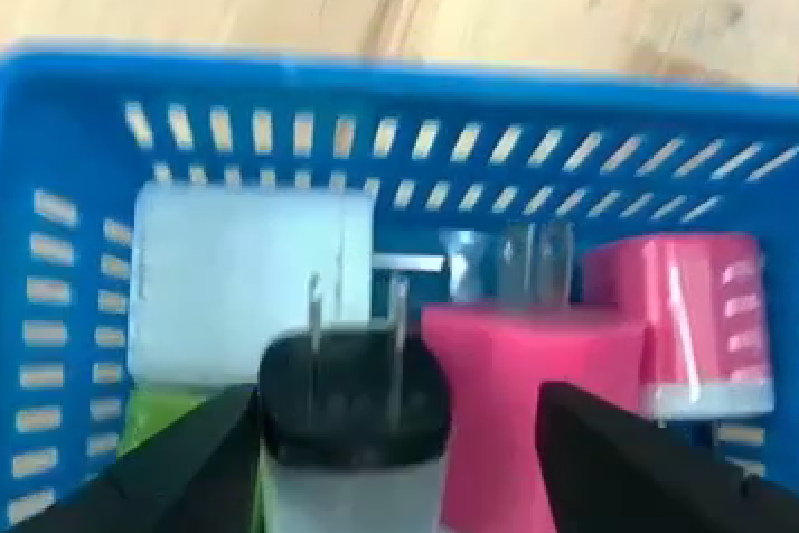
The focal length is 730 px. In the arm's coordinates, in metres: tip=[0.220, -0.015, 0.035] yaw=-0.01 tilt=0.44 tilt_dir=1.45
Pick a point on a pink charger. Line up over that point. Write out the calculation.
Pink charger: at (681, 278)
Going straight down, the gripper lands at: (404, 408)
Error right in the image: about 0.053 m
Error up in the image: about 0.021 m
Image right, in the arm's axes = (cos(yaw), sin(yaw)) = (cos(-0.01), sin(-0.01)) = (1.000, -0.010)
Image up, in the arm's axes = (-sin(yaw), cos(yaw)) = (0.010, 1.000)
Move = error right * image right + error up * image up = 0.053 * (1.000, -0.010) + 0.021 * (0.010, 1.000) = (0.053, 0.020) m
New position = tip + move = (0.220, -0.015) + (0.053, 0.020) = (0.273, 0.005) m
Length of the move = sqrt(0.053^2 + 0.020^2) = 0.057 m
Already lined up (within 0.02 m)? 0.057 >= 0.02, so no
